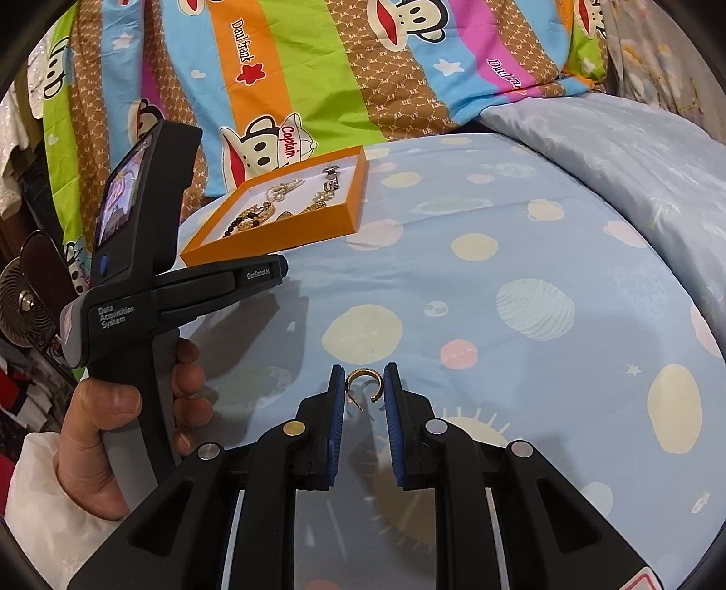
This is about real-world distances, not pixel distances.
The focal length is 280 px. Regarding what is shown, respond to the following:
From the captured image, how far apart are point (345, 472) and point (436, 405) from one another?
0.053 metres

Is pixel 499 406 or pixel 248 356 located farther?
pixel 248 356

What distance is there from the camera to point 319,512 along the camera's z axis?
4.04 inches

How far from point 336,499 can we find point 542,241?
213mm

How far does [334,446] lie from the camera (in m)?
0.073

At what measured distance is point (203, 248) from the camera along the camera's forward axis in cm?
26.3

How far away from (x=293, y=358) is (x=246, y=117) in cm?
57.2

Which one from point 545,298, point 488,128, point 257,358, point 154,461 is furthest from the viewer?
point 488,128

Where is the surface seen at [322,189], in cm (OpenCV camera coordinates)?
(-5.6, -15.5, 35.2)

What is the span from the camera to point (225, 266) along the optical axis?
0.115 metres

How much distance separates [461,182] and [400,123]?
290mm

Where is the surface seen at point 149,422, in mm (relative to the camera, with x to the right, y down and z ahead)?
(-100, 55, 94)

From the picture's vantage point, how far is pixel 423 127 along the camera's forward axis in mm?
447

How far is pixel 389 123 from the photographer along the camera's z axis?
0.466 meters

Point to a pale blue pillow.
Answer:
(635, 150)

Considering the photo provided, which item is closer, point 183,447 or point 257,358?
point 183,447

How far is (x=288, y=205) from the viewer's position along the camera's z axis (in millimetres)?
346

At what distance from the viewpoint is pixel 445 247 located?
0.202m
